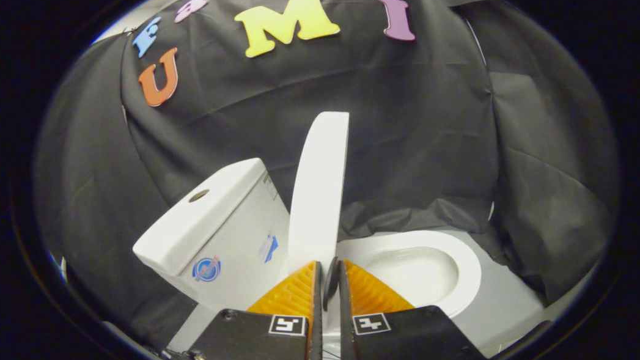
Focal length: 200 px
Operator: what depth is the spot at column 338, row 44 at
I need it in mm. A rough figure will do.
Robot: The depth is 604 mm.
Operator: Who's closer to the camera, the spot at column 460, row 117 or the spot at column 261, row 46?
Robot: It looks like the spot at column 261, row 46 is nearer.
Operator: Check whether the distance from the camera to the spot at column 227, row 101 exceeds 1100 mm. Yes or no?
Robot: No.
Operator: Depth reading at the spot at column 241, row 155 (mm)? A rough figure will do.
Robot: 904 mm or so.
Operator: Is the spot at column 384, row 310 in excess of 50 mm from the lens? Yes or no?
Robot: Yes.
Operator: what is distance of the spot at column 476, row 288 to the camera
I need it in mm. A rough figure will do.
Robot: I'd say 263 mm.
